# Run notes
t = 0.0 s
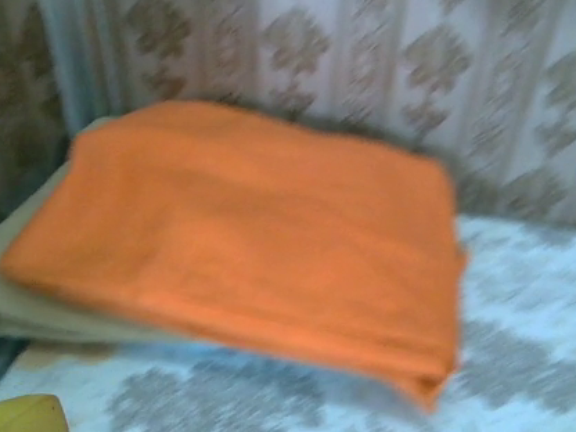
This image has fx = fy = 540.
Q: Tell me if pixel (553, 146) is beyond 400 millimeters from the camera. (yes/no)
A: Yes.
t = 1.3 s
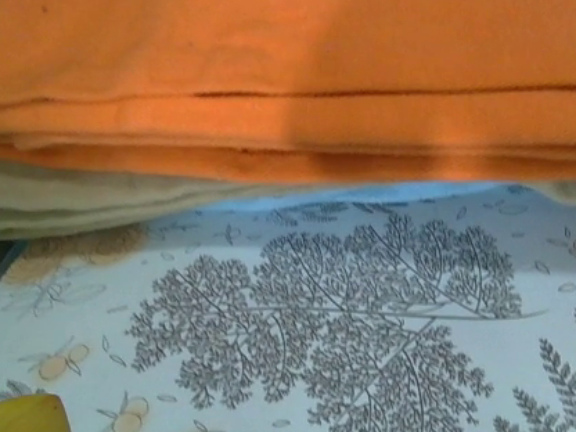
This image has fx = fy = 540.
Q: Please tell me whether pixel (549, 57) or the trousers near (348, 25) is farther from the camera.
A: The trousers near (348, 25).
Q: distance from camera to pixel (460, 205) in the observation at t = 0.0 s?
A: 619 millimeters.
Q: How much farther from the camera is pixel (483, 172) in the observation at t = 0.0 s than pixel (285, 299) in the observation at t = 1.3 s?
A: 370 millimeters.
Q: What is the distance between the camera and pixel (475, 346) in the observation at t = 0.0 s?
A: 447 millimeters.
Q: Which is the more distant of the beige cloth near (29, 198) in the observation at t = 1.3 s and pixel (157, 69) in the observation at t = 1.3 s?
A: The beige cloth near (29, 198) in the observation at t = 1.3 s.
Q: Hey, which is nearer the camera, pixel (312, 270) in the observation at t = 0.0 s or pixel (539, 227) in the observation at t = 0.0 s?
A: Pixel (312, 270) in the observation at t = 0.0 s.
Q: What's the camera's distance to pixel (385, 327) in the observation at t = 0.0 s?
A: 358 millimeters.
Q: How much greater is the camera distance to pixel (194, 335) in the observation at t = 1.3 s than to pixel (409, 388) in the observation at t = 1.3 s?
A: 39 millimeters.
